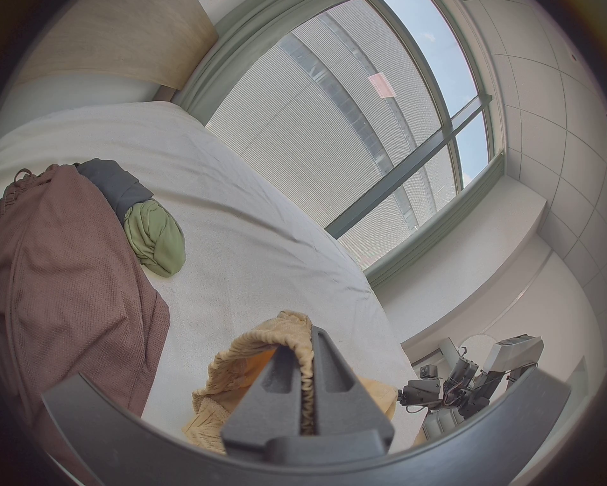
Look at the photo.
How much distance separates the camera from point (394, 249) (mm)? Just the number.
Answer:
1753
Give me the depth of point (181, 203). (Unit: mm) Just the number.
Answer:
317
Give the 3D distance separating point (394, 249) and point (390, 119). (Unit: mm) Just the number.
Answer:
1331
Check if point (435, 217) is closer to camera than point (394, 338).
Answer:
no
